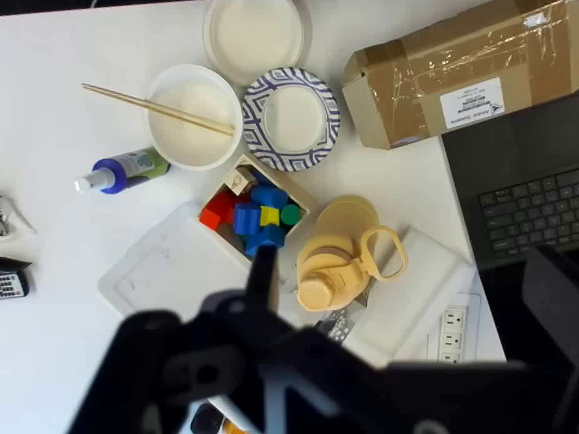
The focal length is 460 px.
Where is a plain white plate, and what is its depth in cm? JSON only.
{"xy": [253, 31], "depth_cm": 68.1}
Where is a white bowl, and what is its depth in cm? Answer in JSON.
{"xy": [192, 140], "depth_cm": 72.9}
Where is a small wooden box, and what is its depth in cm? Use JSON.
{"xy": [290, 185], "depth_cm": 72.1}
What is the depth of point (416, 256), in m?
0.74
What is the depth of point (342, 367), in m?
0.09
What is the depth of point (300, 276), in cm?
52.7
